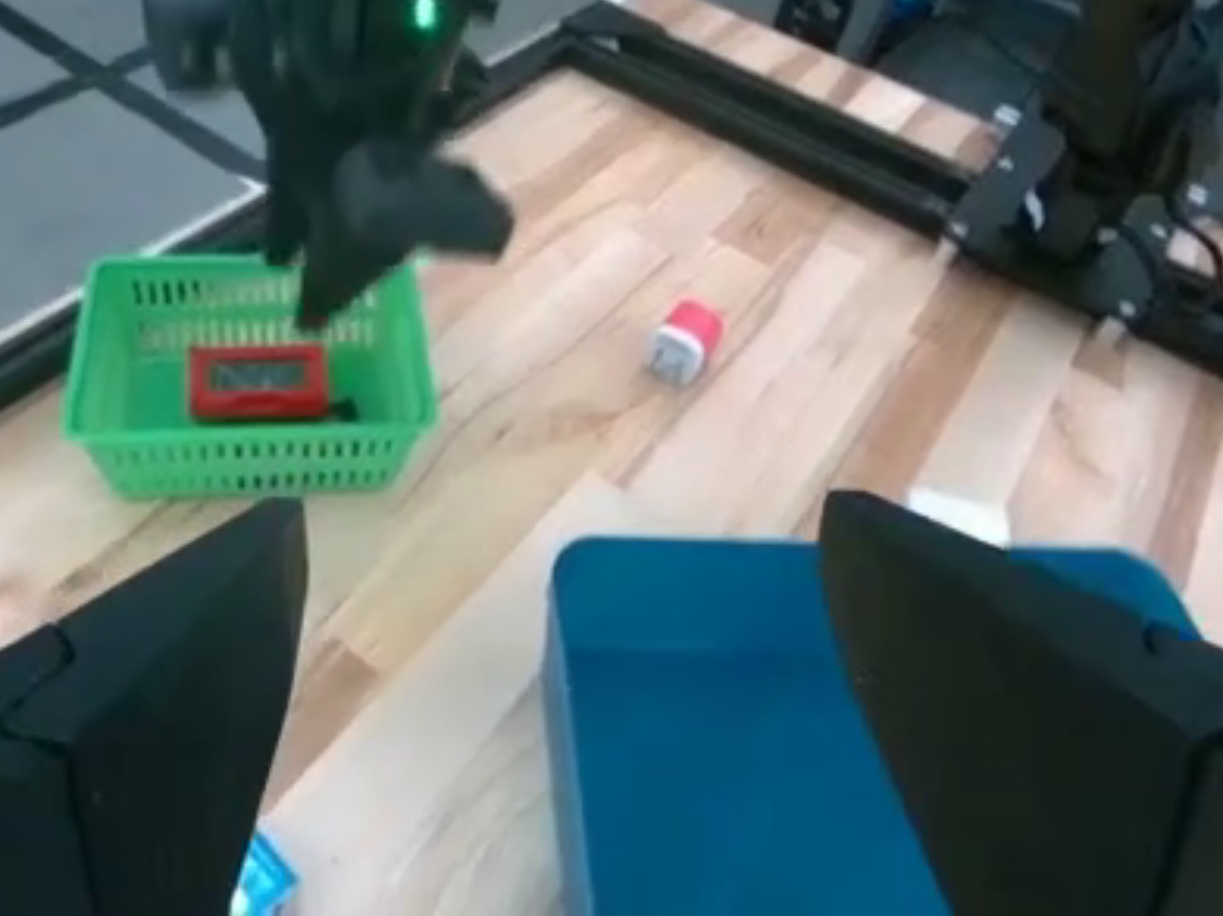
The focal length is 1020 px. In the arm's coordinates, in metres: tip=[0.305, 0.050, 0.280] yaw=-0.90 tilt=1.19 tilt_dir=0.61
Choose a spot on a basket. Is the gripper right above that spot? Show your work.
Basket: at (170, 304)
Spot straight below the gripper: below the image
Offset right in the image ≈ -0.133 m
Offset up in the image ≈ 0.319 m
Image right, in the arm's axes = (cos(yaw), sin(yaw)) = (cos(-0.90), sin(-0.90)) = (0.622, -0.783)
Image up, in the arm's axes = (-sin(yaw), cos(yaw)) = (0.783, 0.622)
Move = offset right × image right + offset up × image up = -0.133 × (0.622, -0.783) + 0.319 × (0.783, 0.622) = (0.167, 0.303) m
Target = tip + move = (0.305, 0.050) + (0.167, 0.303) = (0.472, 0.353) m
Length of the move = √(0.167² + 0.303²) = 0.346 m
Lined up (within 0.02 m)? 0.346 ≥ 0.02, so no
